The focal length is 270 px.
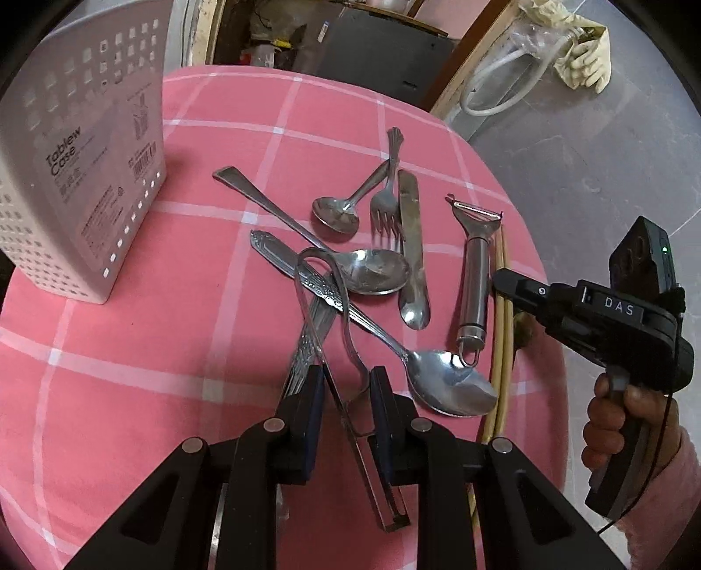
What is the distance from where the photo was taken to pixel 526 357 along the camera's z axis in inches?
7.06

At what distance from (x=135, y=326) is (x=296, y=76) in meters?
0.306

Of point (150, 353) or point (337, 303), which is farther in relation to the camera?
point (337, 303)

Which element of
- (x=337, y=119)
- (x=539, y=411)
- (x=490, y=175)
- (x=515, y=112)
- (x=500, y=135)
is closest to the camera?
(x=539, y=411)

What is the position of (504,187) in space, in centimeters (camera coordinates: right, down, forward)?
(44.3, -33.2, 61.6)

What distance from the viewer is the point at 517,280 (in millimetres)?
167

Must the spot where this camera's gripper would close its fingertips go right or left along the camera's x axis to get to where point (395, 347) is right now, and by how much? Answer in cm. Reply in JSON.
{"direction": "right", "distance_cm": 2.7}

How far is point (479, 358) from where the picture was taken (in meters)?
0.161

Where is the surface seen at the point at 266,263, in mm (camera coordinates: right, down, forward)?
(-45, -23, 144)

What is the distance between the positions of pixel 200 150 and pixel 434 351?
0.220m

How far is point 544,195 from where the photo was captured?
497 millimetres

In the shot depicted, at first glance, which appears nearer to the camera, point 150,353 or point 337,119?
point 150,353

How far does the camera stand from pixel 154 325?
109 mm

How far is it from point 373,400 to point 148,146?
0.585ft

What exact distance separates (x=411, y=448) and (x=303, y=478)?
0.107 feet

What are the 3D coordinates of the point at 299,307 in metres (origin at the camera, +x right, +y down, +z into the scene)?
(-0.024, 0.001, 0.139)

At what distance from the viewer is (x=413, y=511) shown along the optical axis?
0.111m

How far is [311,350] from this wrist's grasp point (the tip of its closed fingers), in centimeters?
2.1

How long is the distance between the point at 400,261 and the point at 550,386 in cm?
17.7

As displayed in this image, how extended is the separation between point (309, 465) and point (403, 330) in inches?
3.94

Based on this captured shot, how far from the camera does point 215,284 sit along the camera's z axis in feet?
0.425

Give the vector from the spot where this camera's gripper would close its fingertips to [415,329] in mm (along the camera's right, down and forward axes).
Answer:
(41, -21, 26)

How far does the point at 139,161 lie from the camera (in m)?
0.100

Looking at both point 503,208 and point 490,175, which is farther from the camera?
point 490,175

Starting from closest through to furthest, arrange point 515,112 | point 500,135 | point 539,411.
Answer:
point 539,411 < point 515,112 < point 500,135

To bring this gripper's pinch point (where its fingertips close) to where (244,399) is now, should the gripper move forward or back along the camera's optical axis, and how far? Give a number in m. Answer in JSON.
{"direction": "back", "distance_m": 0.021}

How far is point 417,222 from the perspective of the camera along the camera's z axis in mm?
198
